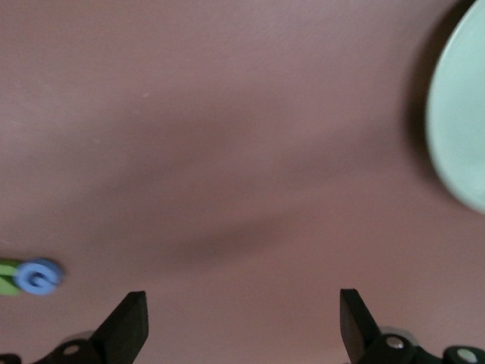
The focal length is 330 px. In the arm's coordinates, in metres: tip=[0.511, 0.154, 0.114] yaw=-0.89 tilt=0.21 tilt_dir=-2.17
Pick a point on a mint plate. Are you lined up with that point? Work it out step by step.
Mint plate: pixel (475, 125)
Where the gripper would land: (242, 203)
Gap right in the image: about 0.192 m
Gap up in the image: about 0.063 m
Image right, in the arm's axes = (cos(yaw), sin(yaw)) = (cos(-0.89), sin(-0.89)) = (0.629, -0.777)
Image up, in the arm's axes = (-sin(yaw), cos(yaw)) = (0.777, 0.629)
Move = gap right * image right + gap up * image up = 0.192 * (0.629, -0.777) + 0.063 * (0.777, 0.629) = (0.170, -0.110) m
New position = tip + move = (0.511, 0.154) + (0.170, -0.110) = (0.681, 0.044) m
Length of the move = sqrt(0.170^2 + (-0.110)^2) = 0.202 m
Lined up (within 0.02 m)? 0.202 >= 0.02, so no
